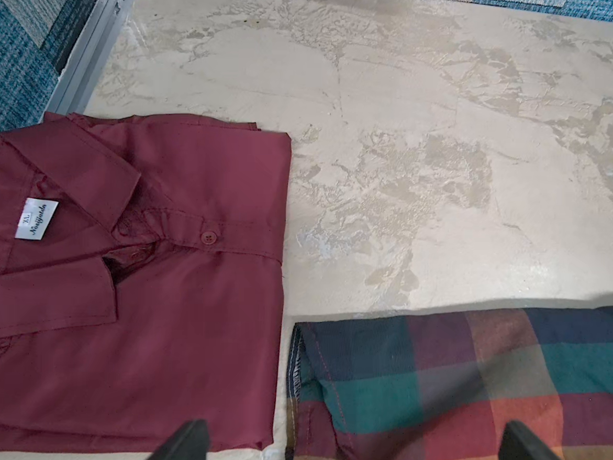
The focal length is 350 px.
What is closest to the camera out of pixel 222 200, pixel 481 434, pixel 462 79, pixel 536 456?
pixel 536 456

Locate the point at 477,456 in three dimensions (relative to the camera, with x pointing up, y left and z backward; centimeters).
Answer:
(-14.7, -11.9, -22.6)

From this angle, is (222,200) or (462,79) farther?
(462,79)

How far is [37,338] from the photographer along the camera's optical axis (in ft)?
0.943

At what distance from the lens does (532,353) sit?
0.250m

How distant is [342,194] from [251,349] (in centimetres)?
15.9

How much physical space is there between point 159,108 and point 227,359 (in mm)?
262

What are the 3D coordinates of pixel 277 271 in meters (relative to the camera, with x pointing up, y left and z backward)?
(-0.032, 0.022, -0.295)

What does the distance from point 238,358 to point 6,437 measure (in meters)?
0.158

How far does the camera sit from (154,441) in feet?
0.842

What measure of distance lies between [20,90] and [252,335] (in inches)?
14.91

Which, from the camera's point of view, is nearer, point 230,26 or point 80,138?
point 80,138

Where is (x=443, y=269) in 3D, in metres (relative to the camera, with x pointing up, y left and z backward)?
(-0.034, -0.127, -0.310)

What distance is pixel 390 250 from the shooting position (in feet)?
1.050

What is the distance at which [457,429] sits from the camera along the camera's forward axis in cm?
23.3

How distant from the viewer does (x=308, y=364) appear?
27.9 cm

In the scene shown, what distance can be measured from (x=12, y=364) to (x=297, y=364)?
0.654 feet

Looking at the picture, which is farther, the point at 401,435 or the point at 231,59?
the point at 231,59

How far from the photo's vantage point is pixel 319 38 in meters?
0.435

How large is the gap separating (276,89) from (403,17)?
0.654 feet

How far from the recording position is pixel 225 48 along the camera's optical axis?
43.1cm

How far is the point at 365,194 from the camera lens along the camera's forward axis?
13.58 inches

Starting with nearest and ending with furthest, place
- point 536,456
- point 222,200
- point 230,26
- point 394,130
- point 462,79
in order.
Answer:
point 536,456 < point 222,200 < point 394,130 < point 462,79 < point 230,26
